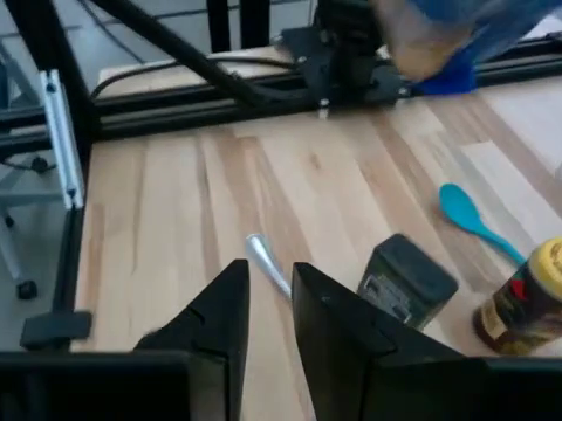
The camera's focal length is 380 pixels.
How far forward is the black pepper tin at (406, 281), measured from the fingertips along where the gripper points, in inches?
5.5 inches
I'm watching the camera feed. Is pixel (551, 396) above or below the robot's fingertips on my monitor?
below
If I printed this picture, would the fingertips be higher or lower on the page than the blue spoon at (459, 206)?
lower
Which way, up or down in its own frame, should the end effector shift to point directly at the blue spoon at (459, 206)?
down
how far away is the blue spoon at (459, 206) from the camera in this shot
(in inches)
15.5 inches
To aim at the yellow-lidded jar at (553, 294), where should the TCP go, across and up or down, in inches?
7.5 inches to the right / 3.0 inches down
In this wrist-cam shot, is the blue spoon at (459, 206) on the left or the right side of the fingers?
right
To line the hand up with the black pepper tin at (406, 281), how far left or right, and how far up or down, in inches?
4.3 inches to the right / 3.3 inches down
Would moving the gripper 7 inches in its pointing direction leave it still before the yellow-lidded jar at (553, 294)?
no
